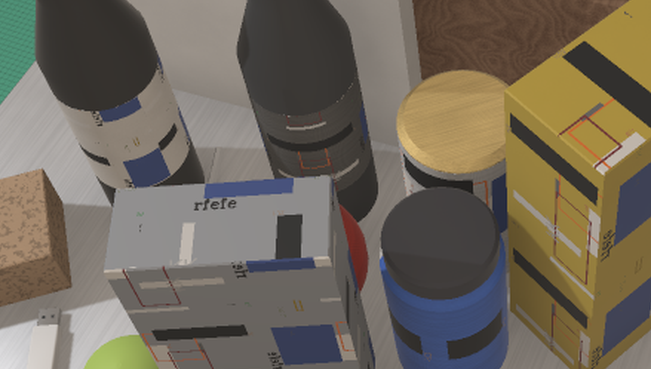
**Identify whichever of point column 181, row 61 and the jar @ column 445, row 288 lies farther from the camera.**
Point column 181, row 61 is farther.

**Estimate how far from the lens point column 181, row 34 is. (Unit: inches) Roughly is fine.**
Maybe 29 in.

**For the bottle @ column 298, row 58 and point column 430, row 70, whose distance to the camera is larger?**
Point column 430, row 70, it's more distant.

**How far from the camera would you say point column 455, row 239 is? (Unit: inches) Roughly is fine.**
Looks like 22 in.

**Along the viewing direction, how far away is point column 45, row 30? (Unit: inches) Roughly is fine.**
24 in from the camera.

